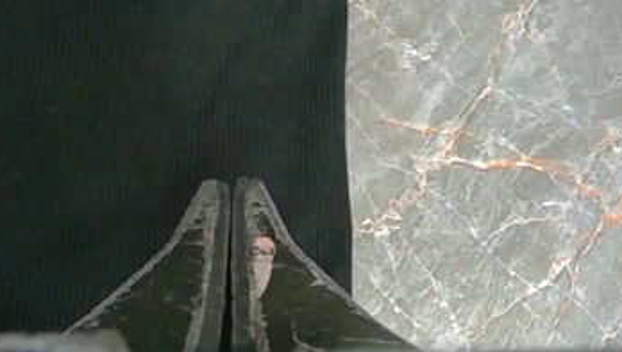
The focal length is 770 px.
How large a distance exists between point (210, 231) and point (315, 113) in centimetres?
12.7

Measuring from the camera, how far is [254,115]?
0.23 metres

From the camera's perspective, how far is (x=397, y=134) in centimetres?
25.9

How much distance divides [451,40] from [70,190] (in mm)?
145

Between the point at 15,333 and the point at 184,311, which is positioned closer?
the point at 184,311

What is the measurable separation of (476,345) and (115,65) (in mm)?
146

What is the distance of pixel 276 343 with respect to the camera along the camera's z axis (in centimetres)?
7.6

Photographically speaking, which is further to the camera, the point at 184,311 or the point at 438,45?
the point at 438,45

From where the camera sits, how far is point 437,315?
25.6 cm

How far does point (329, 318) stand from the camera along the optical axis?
0.276 feet

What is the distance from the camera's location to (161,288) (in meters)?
0.09

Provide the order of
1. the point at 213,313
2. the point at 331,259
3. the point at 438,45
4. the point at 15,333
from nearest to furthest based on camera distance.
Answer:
the point at 213,313 < the point at 15,333 < the point at 331,259 < the point at 438,45

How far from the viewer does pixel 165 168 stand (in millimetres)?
211

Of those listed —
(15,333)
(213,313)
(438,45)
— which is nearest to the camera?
(213,313)

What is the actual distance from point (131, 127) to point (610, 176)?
0.18 m

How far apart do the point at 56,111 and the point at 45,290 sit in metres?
0.05

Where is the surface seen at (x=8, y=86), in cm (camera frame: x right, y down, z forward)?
(-7.9, -2.3, 19.3)

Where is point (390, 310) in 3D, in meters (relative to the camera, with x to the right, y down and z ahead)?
(0.024, 0.041, 0.248)

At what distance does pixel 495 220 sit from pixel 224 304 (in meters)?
0.20

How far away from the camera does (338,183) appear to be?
0.24 metres

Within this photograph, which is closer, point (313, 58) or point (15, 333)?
point (15, 333)

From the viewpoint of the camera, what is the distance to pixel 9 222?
19.4cm

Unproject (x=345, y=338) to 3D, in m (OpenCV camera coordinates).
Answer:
(0.003, 0.016, 0.078)
